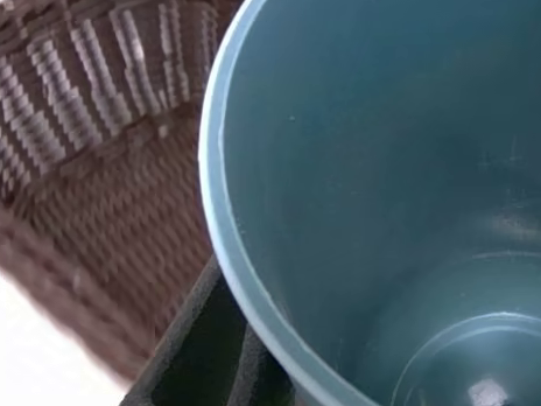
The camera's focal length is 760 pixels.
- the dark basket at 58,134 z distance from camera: 0.45 m
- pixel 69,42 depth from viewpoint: 0.44 m
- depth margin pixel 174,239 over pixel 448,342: 0.27 m
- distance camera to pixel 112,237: 0.43 m
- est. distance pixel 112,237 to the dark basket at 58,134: 0.07 m
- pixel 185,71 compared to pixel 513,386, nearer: Pixel 513,386
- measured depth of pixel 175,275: 0.41 m
